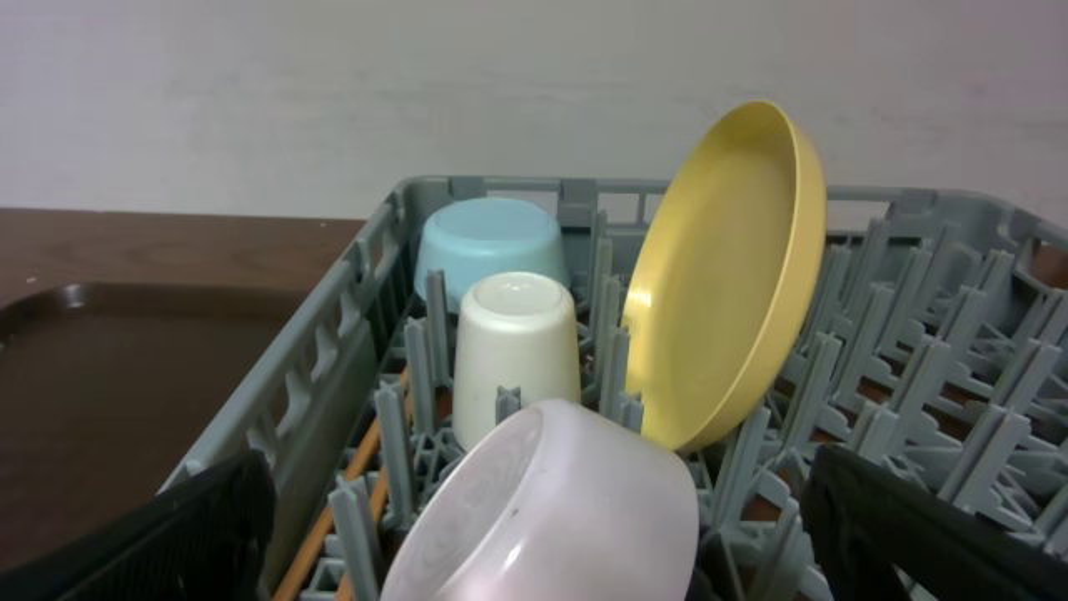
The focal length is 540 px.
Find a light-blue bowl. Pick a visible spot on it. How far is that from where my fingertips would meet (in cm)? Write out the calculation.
Where the fingertips would meet: at (528, 496), depth ≈ 9.5 cm
Light-blue bowl: at (491, 236), depth ≈ 36.6 cm
Ahead = object depth - fingertip depth = 36.6 - 9.5 = 27.1 cm
Right of the fingertips ≈ -2.5 cm
Down from the fingertips ≈ -7.6 cm
Straight-line distance = sqrt(ahead^2 + right^2 + down^2) = sqrt(27.1^2 + (-2.5)^2 + (-7.6)^2) = 28.3 cm
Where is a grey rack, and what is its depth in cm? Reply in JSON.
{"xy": [925, 374], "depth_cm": 28.5}
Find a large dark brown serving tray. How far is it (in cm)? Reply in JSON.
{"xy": [127, 356], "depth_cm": 40.2}
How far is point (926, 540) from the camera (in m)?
0.067
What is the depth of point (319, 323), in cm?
27.9
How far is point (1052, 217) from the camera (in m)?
0.574
